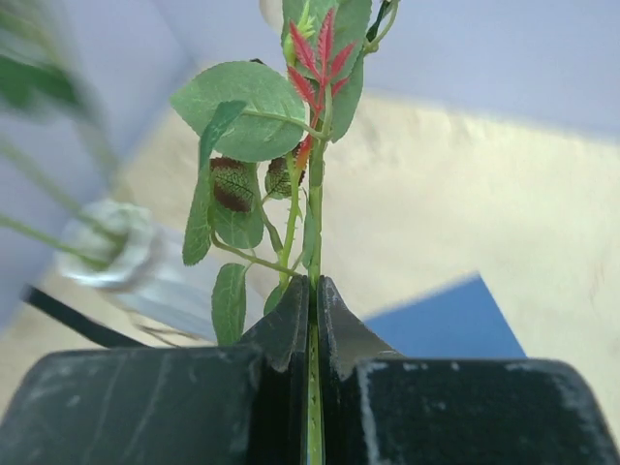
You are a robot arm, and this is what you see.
Operator: i need the depth for pixel (547,392)
Measure in cm. Round it. Write numbers in words.
Robot: Three centimetres.
Operator: i need the depth for pixel (101,90)
Measure in cm. Round it. Write numbers in words.
Robot: Sixty-three centimetres.
Operator: i need the depth for pixel (356,157)
Measure in cm. Round it. Write numbers in words.
Robot: Fifty-six centimetres.
Operator: i need the depth for pixel (372,103)
Measure in cm. Round it. Write numbers in words.
Robot: Sixty centimetres.
Operator: i need the depth for pixel (20,343)
Measure in cm. Round it. Write numbers in words.
Robot: Fifty-six centimetres.
Operator: i need the depth for pixel (302,299)
Measure in cm. Round it. Write numbers in words.
Robot: Eleven centimetres.
Operator: Given 30 centimetres, is pixel (259,41) nearer the camera than that?
Robot: No.
